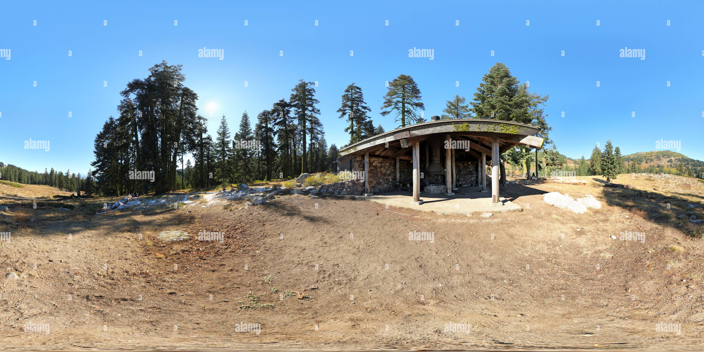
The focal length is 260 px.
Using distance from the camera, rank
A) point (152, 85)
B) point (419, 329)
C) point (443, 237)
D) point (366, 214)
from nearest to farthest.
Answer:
point (419, 329) → point (443, 237) → point (366, 214) → point (152, 85)

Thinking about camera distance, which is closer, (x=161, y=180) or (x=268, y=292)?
(x=268, y=292)

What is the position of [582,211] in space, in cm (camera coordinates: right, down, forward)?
(997, 153, 1123)

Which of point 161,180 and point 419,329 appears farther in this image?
point 161,180

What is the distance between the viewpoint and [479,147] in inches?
720

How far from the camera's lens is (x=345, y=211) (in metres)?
12.9

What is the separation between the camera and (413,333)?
4.09 m

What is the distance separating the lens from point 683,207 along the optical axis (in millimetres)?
11945

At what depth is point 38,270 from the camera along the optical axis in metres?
5.85

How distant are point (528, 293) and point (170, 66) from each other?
3401 centimetres

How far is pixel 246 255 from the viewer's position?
888 centimetres

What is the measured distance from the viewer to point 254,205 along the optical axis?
13.9 metres

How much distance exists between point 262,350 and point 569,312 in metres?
6.04

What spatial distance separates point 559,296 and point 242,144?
4094cm

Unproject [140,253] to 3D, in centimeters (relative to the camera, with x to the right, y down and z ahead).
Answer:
(-657, 242, 806)

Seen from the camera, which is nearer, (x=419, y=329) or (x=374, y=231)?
(x=419, y=329)

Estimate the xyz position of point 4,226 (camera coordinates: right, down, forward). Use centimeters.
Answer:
(-1099, 160, 819)

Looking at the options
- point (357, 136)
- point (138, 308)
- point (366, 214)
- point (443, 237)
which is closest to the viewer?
point (138, 308)

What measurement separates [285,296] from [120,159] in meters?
40.0

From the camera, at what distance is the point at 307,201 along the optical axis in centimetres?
1443

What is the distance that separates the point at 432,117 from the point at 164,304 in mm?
15558

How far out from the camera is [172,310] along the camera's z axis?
5.23m

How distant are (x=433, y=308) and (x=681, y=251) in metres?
7.77
